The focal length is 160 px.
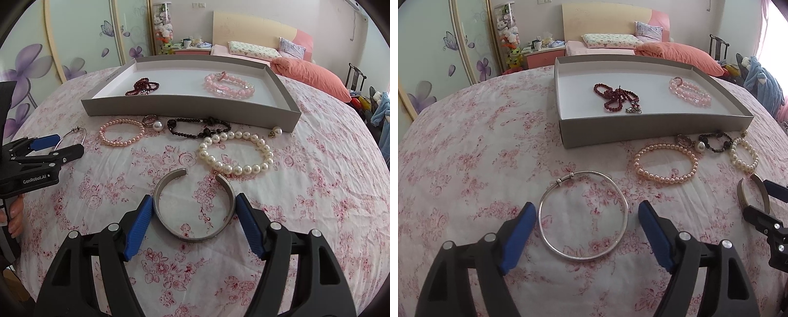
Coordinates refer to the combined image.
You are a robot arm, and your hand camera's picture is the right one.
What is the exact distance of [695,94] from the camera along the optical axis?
0.248 m

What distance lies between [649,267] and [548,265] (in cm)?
7.1

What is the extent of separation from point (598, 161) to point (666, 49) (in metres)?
1.260

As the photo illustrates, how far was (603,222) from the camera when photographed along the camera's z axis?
11.4cm

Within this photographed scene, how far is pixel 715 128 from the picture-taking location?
175mm

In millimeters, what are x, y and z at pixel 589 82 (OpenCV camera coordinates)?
(-6, -126, 249)

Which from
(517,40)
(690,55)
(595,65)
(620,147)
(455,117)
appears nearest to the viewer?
(620,147)

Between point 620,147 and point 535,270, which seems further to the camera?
point 620,147

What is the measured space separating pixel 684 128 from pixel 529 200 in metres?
0.175

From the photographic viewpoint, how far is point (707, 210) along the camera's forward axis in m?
0.117

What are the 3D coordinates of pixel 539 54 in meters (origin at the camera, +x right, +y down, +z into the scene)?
(-0.584, -1.170, 1.481)

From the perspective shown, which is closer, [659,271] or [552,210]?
[659,271]

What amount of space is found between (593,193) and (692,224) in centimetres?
9.0

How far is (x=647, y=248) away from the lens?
0.328 feet

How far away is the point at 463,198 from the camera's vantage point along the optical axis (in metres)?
0.118

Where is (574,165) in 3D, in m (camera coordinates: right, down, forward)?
(-0.017, 0.007, 0.146)

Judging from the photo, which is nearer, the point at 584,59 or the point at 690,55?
the point at 584,59

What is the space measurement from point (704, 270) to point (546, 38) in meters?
2.261

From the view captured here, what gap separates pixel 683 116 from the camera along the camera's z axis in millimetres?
148

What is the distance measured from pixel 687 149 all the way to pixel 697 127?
0.039 m

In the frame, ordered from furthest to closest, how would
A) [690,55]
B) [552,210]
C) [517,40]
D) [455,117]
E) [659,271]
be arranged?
1. [517,40]
2. [690,55]
3. [455,117]
4. [552,210]
5. [659,271]

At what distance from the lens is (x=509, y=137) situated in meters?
0.170

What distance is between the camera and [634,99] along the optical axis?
8.03 inches
